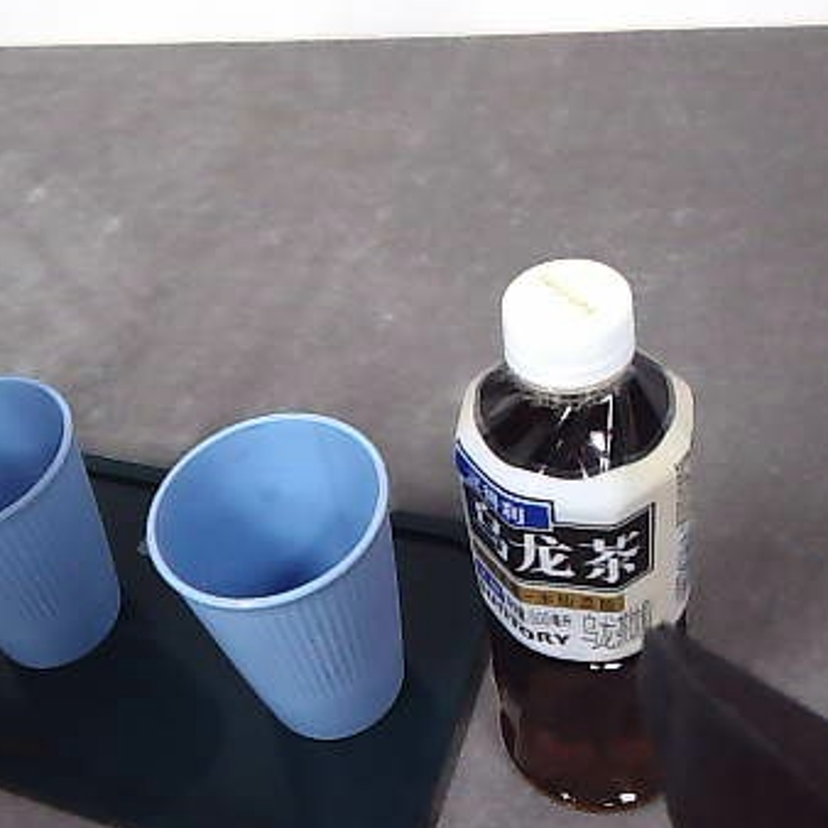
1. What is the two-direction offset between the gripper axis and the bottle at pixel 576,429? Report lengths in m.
To center the bottle at pixel 576,429 on the tool axis, the gripper moves 0.068 m right and 0.031 m down.
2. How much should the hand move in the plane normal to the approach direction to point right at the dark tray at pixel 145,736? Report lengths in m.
The gripper should go 0.058 m left and 0.206 m down.
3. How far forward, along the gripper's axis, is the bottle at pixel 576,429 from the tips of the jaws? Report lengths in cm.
14.1 cm in the pointing direction.
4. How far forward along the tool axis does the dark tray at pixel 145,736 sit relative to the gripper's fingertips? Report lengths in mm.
I'd say 251 mm.
